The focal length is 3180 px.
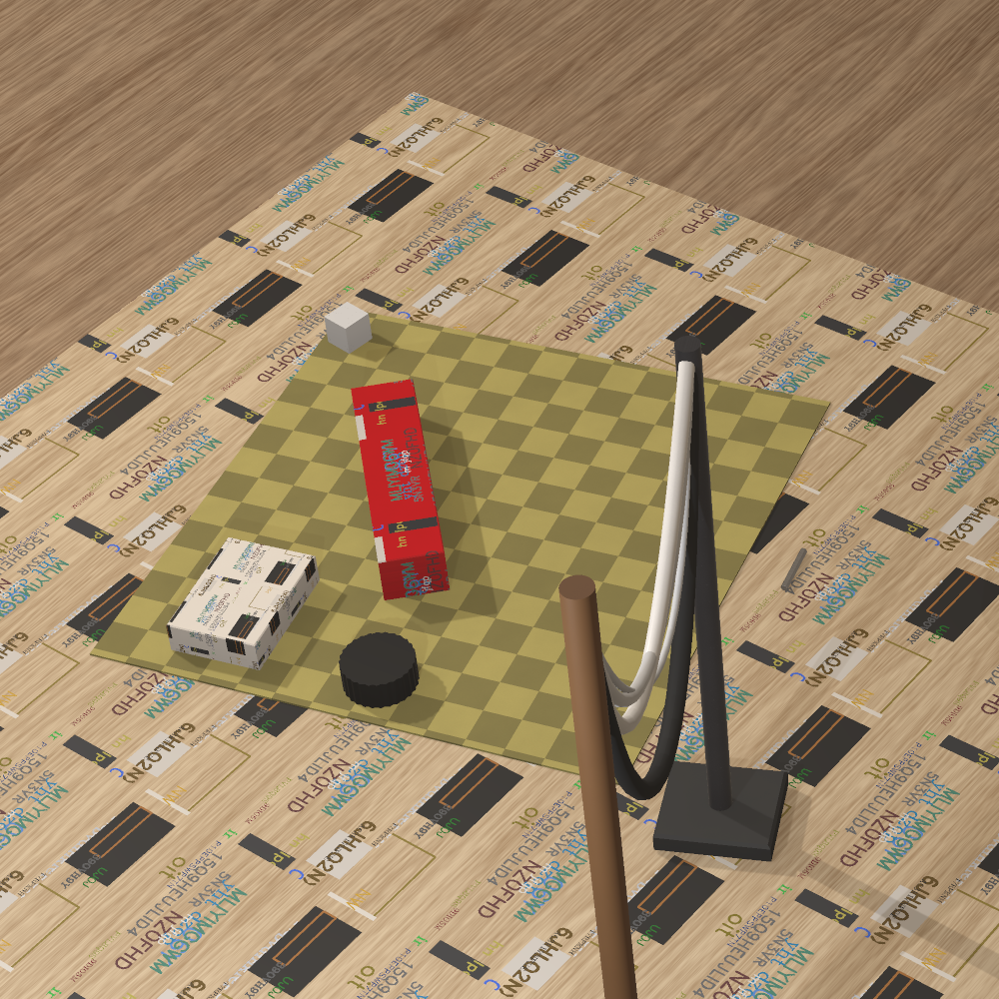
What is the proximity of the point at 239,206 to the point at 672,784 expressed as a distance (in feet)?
6.025

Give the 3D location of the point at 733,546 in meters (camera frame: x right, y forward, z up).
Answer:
(0.162, 2.200, -0.033)

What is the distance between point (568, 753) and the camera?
2.063 m

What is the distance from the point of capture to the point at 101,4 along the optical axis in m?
4.100

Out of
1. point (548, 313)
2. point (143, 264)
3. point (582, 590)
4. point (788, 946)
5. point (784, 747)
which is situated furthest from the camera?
point (143, 264)

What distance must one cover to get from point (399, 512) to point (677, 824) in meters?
0.343

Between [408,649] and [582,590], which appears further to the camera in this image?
[408,649]

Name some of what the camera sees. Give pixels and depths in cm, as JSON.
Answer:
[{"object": "block", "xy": [348, 328], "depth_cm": 239.4}]

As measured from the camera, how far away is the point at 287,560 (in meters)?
2.197

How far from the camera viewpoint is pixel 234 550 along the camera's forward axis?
2211mm

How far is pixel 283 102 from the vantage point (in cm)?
388.5

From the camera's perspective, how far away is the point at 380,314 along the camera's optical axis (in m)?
2.445

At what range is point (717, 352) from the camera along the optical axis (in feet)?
7.773

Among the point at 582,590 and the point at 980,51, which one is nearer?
the point at 582,590

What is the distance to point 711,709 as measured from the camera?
1.936 metres

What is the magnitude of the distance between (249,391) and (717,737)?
0.588 meters

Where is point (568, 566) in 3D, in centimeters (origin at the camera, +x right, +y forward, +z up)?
(4.8, 220.1, -4.7)

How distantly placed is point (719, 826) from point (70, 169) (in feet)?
6.686
